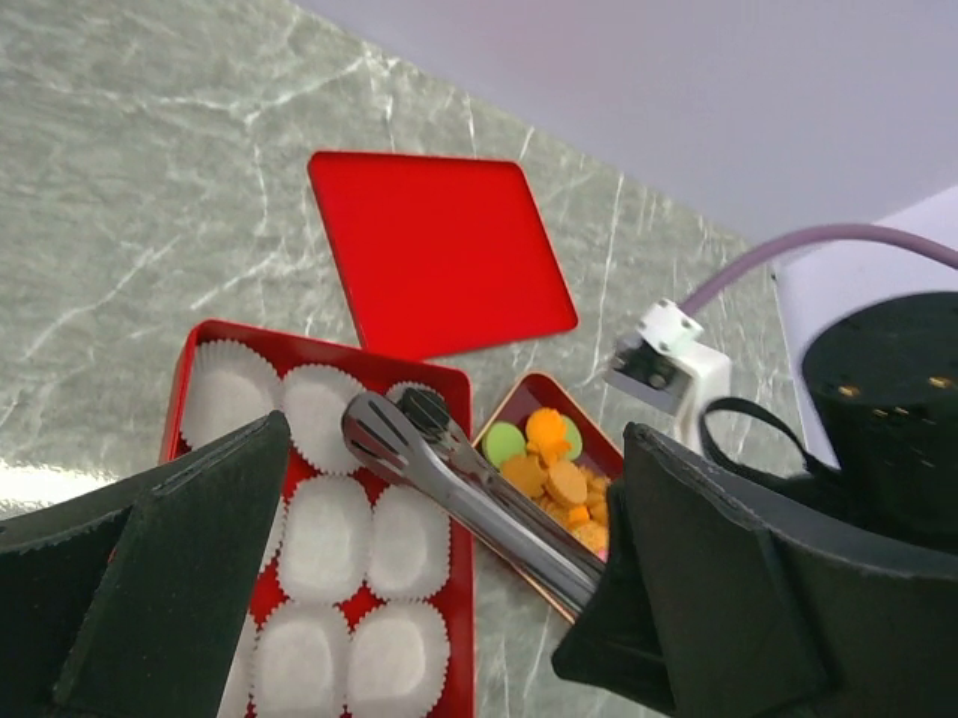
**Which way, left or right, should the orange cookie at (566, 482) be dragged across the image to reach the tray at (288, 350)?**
Left

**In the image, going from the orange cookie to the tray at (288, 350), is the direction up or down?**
Up

